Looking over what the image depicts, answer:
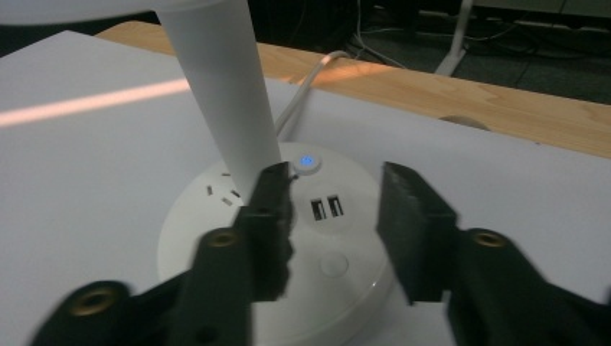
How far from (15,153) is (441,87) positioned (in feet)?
1.278

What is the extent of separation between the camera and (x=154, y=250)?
184mm

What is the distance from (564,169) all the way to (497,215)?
0.063 meters

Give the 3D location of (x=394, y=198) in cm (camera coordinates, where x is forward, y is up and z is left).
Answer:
(8.9, -0.7, -2.5)

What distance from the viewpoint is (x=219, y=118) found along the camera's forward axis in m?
0.099

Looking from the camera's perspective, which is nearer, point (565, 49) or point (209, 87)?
point (209, 87)

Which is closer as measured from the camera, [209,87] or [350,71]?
[209,87]

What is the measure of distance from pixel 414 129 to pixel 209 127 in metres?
0.175

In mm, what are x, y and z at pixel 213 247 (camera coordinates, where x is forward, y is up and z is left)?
(67, -16, 19)

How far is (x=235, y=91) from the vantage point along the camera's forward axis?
92 mm

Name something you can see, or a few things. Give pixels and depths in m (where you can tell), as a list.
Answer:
- white cord [310, 80]
- white pole [224, 87]: 0.090 m
- little blue-lit button [307, 162]: 0.177 m

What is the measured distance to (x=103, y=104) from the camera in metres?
0.305

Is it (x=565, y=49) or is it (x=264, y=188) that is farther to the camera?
(x=565, y=49)

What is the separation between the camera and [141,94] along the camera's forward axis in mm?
311

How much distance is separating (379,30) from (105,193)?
1750 millimetres

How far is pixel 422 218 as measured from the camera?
72 mm

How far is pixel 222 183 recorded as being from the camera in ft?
0.569

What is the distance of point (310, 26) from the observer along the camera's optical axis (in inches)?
55.14
